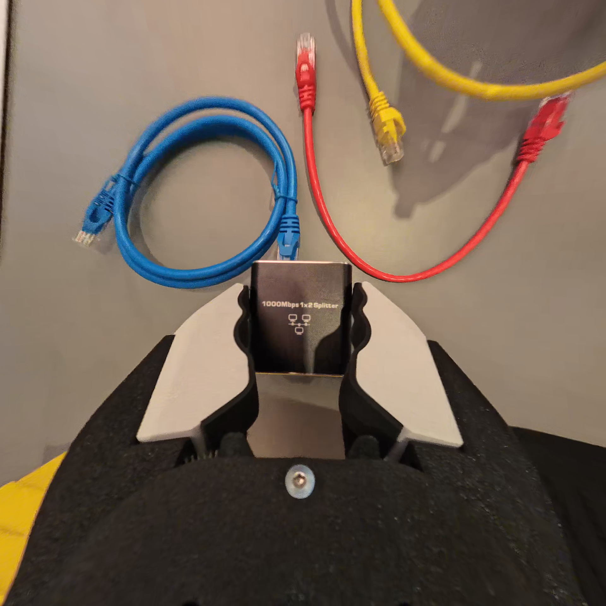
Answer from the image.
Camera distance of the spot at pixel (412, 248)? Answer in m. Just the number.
0.179
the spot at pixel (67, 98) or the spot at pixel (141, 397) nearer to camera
spot at pixel (141, 397)
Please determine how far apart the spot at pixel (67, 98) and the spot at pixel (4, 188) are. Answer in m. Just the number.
0.081
